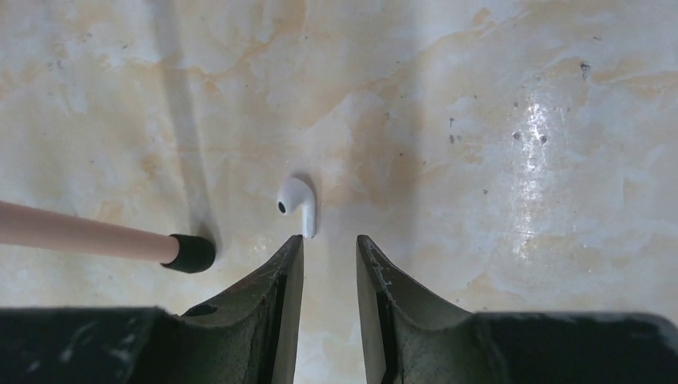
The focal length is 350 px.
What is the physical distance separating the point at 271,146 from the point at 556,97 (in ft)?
0.402

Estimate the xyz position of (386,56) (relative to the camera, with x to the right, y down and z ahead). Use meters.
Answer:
(0.020, -0.057, 0.143)

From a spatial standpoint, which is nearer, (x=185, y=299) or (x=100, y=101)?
(x=100, y=101)

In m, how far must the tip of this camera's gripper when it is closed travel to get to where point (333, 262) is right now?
0.031

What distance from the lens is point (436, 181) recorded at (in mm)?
152

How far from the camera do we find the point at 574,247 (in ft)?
0.472

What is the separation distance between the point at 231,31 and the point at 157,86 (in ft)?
0.168

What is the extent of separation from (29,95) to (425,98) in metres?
0.225

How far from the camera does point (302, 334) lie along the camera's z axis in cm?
19.4

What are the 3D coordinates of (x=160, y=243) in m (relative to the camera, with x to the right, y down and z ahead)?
(-0.083, 0.023, 0.160)

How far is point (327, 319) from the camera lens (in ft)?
0.613

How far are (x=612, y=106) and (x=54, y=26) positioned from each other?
265 mm

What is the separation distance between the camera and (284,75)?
0.514 ft

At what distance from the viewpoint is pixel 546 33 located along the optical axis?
12.6cm

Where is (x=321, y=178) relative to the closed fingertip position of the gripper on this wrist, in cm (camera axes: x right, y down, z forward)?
(-0.5, -2.8, 1.6)

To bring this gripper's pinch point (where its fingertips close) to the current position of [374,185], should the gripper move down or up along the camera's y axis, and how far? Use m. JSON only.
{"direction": "up", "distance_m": 0.025}

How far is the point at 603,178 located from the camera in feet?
0.440

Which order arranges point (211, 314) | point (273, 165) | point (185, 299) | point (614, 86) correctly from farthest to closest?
point (185, 299)
point (273, 165)
point (614, 86)
point (211, 314)

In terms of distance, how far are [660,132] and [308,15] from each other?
14.3 cm

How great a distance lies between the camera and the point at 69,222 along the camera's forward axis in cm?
12.6

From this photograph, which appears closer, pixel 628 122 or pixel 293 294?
pixel 293 294

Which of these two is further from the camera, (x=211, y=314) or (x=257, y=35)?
(x=257, y=35)

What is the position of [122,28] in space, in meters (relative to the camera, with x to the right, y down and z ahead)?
(-0.109, -0.083, 0.172)

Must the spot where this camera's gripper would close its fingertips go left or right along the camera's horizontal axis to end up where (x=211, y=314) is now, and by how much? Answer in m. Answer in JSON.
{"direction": "left", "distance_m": 0.022}

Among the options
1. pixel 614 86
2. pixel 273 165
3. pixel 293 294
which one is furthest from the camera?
pixel 273 165

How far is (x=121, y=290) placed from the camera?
0.734 feet

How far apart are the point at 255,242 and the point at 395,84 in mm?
107
